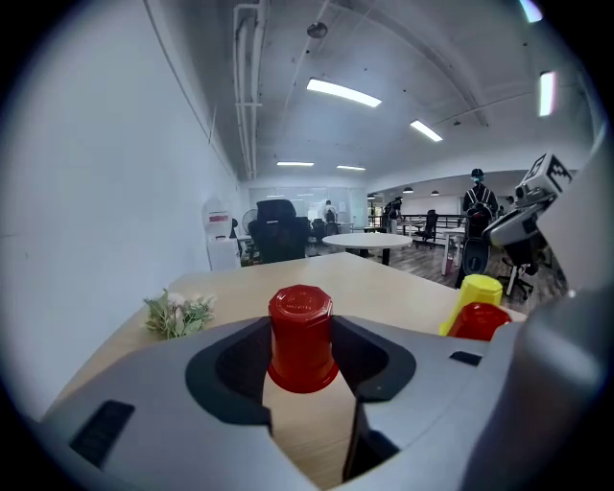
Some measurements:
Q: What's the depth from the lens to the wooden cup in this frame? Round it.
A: This image doesn't seem to have a wooden cup in it.
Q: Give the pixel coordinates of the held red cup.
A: <301, 336>
